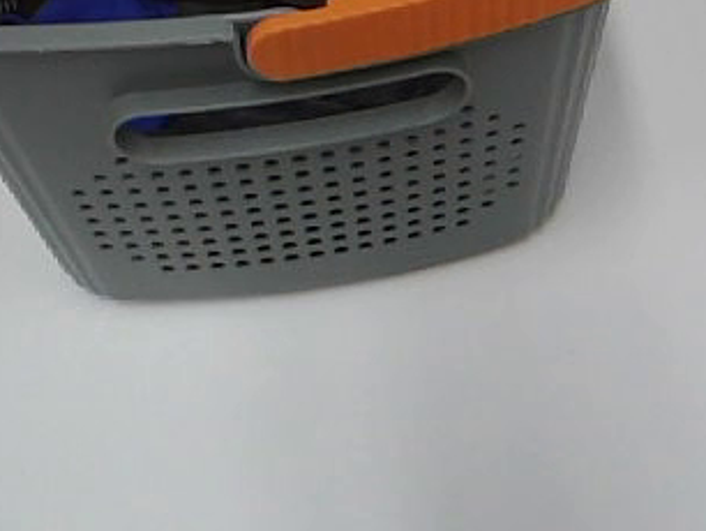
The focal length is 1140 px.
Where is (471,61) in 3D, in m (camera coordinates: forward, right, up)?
(0.370, 0.039, 0.067)

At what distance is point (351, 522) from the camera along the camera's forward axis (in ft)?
1.476

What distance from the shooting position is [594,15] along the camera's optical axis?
37.8cm

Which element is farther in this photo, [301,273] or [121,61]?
[301,273]

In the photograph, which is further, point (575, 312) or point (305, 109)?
point (575, 312)

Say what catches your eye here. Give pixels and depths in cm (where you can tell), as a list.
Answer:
- blue cloth (104, 8)
- grey basket (308, 183): 41.8 cm

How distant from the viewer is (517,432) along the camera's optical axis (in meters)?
0.463

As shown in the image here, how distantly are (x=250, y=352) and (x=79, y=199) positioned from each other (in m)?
0.109

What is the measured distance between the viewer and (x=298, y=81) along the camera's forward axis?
0.354 meters

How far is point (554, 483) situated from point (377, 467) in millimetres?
69

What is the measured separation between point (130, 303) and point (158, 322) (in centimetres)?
1.6

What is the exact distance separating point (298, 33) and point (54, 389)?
22.6 cm

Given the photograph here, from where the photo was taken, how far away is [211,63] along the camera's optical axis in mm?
346

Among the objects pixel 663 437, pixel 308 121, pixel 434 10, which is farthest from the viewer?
pixel 663 437

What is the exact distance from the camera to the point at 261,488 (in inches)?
18.07

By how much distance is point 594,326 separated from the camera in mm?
484

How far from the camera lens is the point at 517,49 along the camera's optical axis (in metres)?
0.373

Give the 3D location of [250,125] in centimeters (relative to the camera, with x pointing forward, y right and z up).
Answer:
(39.7, -3.6, 4.9)
